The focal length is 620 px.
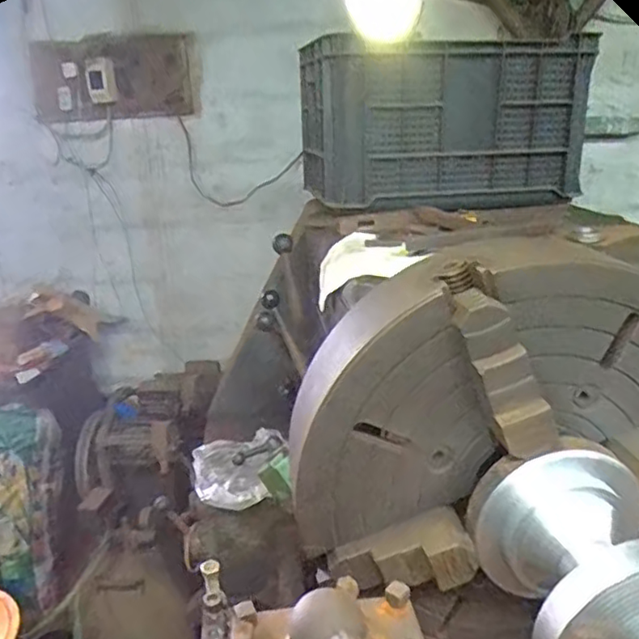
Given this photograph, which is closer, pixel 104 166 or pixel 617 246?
pixel 617 246

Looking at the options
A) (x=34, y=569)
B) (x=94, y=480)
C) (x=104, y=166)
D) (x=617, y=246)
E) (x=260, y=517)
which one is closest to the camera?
(x=617, y=246)

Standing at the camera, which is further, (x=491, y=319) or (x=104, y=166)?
(x=104, y=166)

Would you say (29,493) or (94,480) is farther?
(29,493)

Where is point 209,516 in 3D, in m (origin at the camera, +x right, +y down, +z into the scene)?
(-0.196, 0.350, 1.103)

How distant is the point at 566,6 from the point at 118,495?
1.915 metres

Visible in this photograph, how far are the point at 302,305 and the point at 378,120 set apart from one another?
1.246 feet

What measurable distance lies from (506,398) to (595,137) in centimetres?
174.0

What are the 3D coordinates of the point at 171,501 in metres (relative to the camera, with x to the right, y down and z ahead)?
(-0.344, 0.423, 1.448)

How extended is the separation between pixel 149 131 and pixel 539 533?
1906mm

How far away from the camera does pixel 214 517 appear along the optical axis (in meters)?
1.095

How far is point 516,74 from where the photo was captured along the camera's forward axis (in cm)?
117.1

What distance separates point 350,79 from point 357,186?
0.193 m

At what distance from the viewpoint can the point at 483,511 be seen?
23.09 inches

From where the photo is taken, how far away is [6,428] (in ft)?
5.822

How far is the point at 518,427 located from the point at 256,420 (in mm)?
900

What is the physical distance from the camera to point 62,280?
79.24 inches

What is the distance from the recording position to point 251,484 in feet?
3.769

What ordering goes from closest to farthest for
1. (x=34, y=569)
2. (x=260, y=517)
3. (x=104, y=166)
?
(x=260, y=517)
(x=34, y=569)
(x=104, y=166)

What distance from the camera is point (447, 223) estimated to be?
1002 millimetres

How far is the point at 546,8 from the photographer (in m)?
1.921

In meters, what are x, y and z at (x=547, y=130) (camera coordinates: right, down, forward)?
(0.439, -0.364, 1.198)

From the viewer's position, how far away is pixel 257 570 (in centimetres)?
106.3
